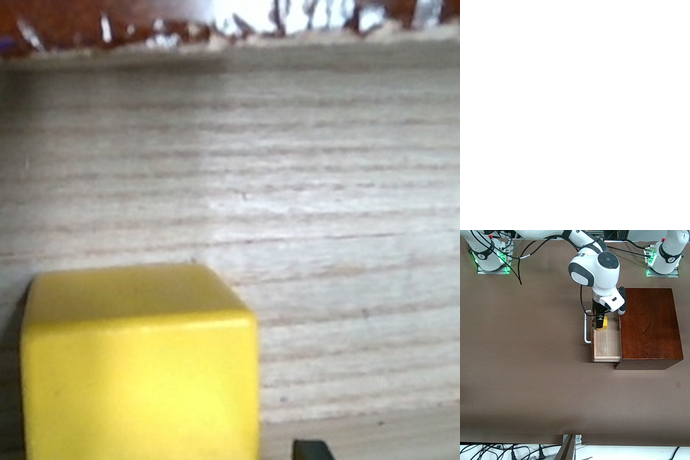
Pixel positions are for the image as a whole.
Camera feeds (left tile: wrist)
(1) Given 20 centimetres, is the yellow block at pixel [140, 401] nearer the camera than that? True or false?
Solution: true
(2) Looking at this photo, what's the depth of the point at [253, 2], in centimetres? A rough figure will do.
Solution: 9 centimetres.
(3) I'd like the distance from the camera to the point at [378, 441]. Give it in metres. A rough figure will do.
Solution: 0.19 metres from the camera.
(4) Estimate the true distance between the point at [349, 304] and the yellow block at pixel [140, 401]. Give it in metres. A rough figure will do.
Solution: Close to 0.08 metres.
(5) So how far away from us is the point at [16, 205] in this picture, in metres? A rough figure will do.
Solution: 0.17 metres or so.
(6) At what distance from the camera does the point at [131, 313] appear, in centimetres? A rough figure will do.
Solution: Depth: 14 centimetres.
